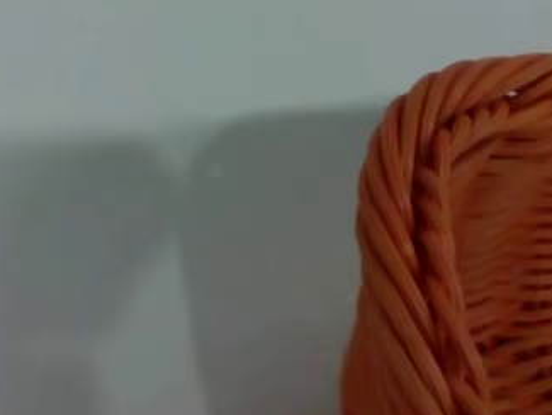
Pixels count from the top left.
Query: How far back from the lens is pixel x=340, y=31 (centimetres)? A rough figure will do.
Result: 38 centimetres
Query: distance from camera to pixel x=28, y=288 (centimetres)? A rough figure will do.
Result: 31 centimetres
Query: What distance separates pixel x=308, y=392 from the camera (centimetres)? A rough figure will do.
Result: 32 centimetres
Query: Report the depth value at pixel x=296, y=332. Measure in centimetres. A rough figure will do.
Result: 33 centimetres
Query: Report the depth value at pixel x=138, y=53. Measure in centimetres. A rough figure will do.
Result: 36 centimetres
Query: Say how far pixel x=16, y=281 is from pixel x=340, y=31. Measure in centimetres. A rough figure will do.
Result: 15 centimetres
